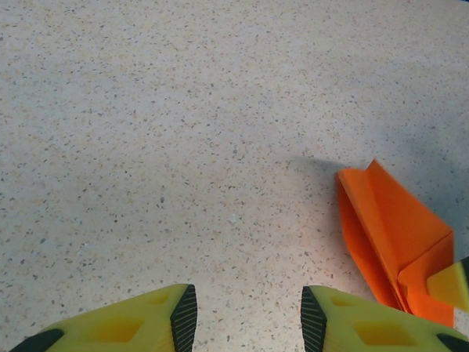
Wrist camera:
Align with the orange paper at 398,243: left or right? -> right
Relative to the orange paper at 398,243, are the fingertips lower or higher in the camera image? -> lower
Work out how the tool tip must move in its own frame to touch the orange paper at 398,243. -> 5.0 in right; 3.4 in down; 5.6 in forward
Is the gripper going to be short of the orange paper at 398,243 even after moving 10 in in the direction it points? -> no
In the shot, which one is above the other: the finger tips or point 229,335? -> the finger tips
